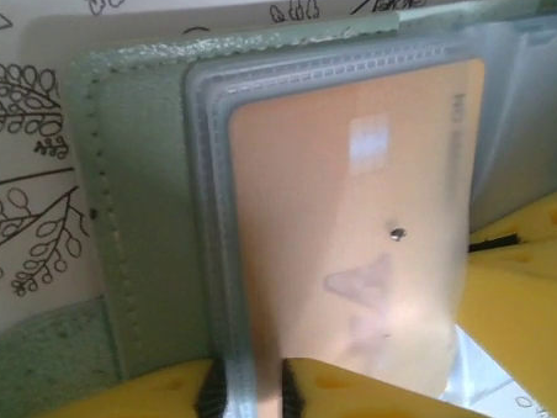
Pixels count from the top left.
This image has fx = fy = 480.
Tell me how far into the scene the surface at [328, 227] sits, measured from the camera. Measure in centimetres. 8.8 cm.
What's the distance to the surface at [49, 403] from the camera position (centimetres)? 8.0 cm.
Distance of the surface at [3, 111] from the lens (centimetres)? 6.2 cm.
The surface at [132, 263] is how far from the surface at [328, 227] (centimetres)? 3.5 cm.
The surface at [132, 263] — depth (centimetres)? 7.6 cm.
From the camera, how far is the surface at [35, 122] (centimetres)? 6.5 cm.
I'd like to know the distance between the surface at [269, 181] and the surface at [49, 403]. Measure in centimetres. 5.4 cm.
